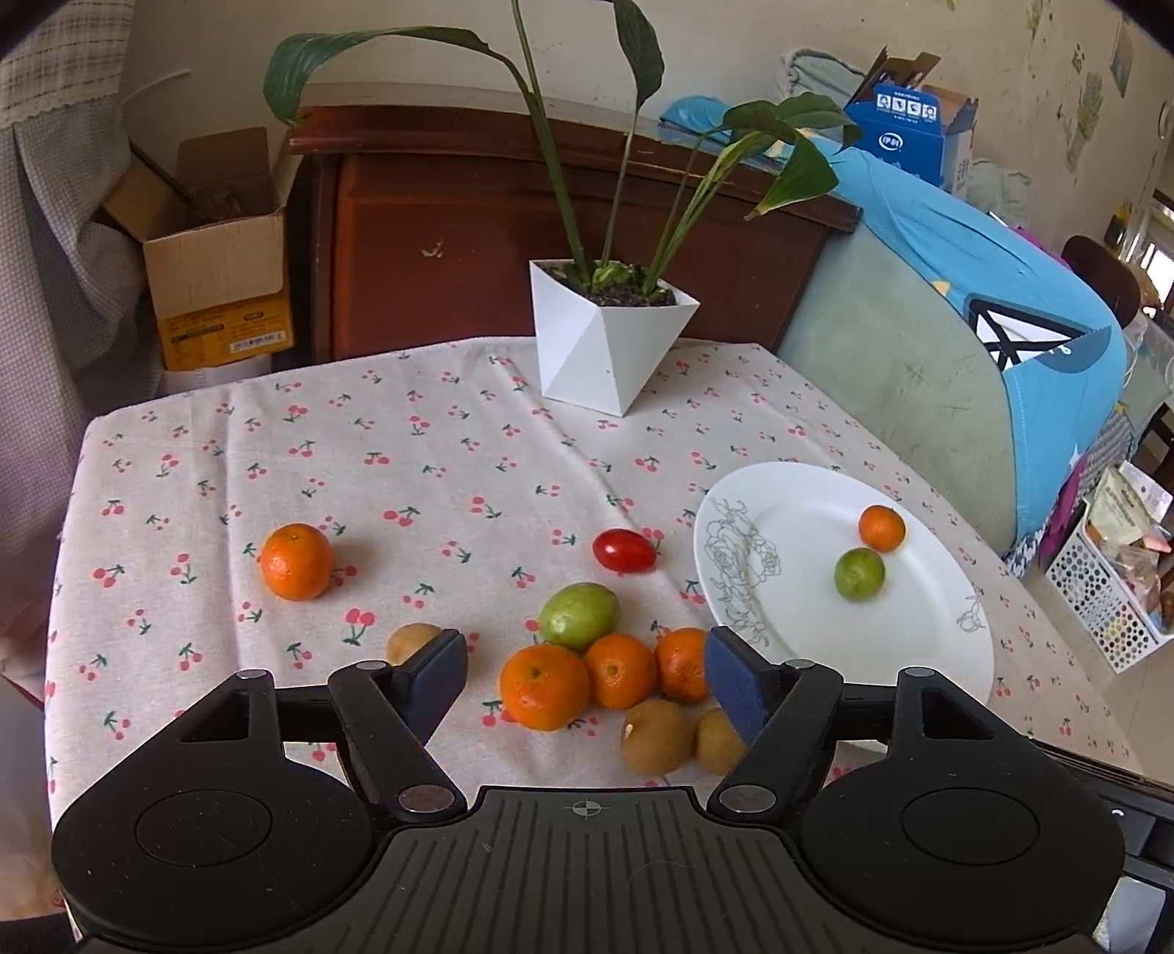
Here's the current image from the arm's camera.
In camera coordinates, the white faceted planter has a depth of 12.9 inches.
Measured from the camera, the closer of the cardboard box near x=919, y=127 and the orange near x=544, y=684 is the orange.
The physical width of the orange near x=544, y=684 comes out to 1.3 inches.
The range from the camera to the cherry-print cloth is 10.9 inches.
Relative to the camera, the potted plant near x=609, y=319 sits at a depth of 11.9 inches.
